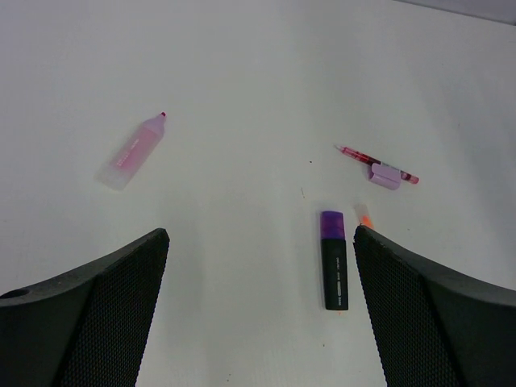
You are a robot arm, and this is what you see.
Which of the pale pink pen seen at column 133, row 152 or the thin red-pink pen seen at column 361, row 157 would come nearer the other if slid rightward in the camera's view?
The pale pink pen.
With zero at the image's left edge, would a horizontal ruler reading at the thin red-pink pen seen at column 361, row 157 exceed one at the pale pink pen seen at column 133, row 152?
Yes.
